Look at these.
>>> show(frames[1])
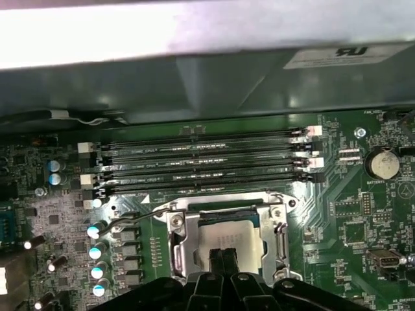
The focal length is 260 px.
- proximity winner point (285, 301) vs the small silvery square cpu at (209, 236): point (285, 301)
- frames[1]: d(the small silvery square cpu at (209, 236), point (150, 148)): 73 mm
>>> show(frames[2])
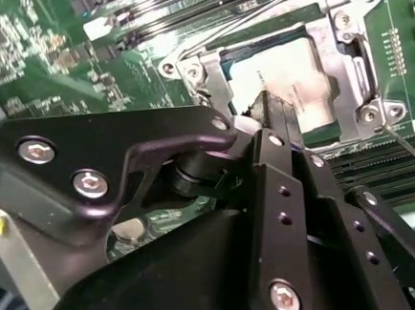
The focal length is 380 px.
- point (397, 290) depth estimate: 77 mm
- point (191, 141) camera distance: 106 mm
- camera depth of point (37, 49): 188 mm
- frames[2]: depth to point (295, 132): 142 mm
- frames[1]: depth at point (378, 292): 187 mm
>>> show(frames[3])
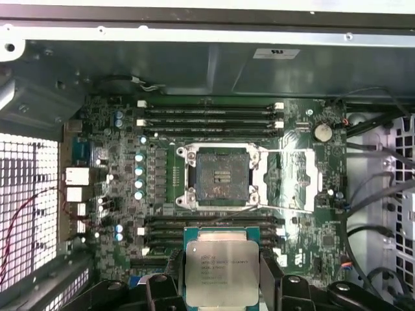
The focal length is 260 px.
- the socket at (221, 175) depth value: 287 mm
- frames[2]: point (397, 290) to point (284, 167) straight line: 45 mm
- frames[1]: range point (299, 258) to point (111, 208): 140 mm
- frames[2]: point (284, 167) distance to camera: 109 mm
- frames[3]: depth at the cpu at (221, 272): 148 mm
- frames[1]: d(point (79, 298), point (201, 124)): 154 mm
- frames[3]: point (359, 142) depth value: 312 mm
